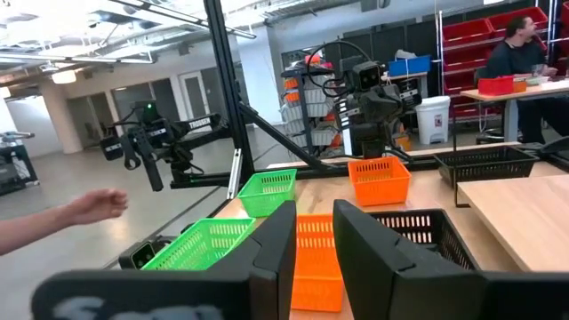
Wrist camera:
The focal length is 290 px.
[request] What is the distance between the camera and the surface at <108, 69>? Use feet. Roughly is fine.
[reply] approx. 13 ft
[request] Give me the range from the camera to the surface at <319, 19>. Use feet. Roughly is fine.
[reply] approx. 13 ft
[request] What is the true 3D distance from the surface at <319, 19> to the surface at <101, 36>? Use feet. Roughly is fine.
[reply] approx. 10 ft
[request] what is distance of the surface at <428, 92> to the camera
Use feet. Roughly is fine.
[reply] approx. 11 ft
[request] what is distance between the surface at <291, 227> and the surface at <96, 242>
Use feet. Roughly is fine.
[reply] approx. 11 ft
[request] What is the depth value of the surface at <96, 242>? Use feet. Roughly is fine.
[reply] approx. 9 ft
